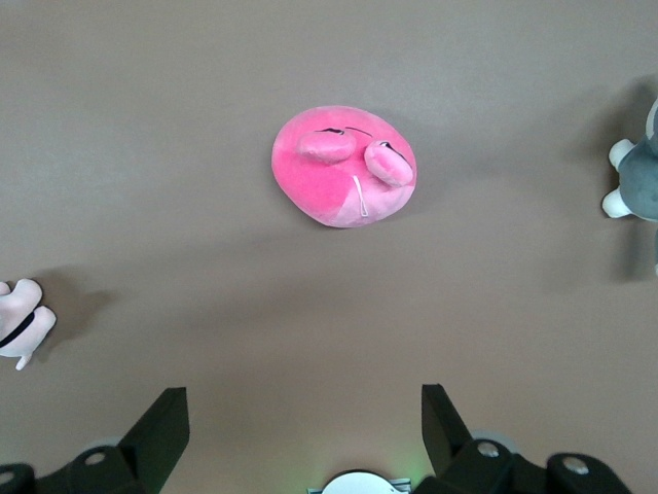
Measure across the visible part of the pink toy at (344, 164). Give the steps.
True span ≈ 15.1 cm
Endpoints: (344, 106), (344, 226)
Span in pixels = 226 − 106 = 120 px
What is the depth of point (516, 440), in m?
0.677
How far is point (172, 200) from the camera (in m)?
0.614
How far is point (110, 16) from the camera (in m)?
0.562
